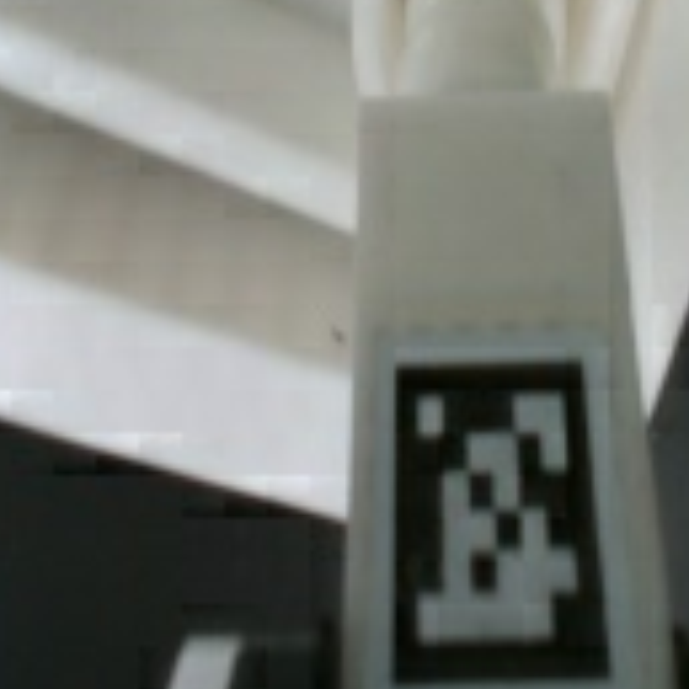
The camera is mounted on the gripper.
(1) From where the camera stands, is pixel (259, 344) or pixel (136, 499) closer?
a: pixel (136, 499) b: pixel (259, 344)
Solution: b: pixel (259, 344)
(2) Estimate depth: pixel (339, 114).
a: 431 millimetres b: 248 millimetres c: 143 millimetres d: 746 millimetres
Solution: c: 143 millimetres
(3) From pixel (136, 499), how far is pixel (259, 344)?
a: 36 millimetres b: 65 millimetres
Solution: b: 65 millimetres
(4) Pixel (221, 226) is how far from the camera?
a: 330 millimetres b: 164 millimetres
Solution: b: 164 millimetres
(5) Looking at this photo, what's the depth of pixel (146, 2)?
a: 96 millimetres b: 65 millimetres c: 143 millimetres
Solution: c: 143 millimetres
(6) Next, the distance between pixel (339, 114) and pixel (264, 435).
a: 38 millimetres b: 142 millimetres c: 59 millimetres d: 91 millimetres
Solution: a: 38 millimetres
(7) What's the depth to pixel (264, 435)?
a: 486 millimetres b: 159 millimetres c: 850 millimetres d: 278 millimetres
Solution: b: 159 millimetres
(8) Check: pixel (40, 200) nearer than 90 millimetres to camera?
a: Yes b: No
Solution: b: No
